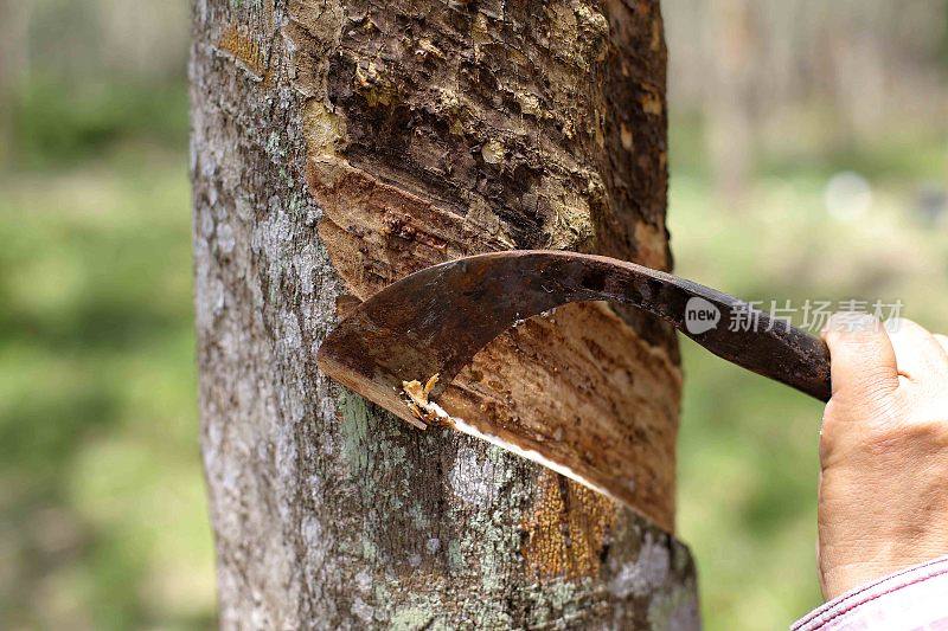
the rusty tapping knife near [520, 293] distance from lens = 14.7 inches
